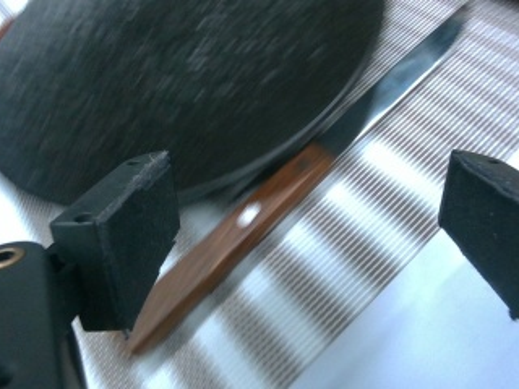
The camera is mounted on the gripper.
> How much length does the brown wooden handle near column 185, row 286 have? Use cm.
That's around 10.2 centimetres.
> If I'm looking through this camera, how far away is the brown wooden handle near column 185, row 286? Use cm.
That's 12.9 centimetres.
> Please compute the straight-line distance between the brown wooden handle near column 185, row 286 and the black plate near column 201, row 78. Use cm.
Best guess: 9.7 centimetres.
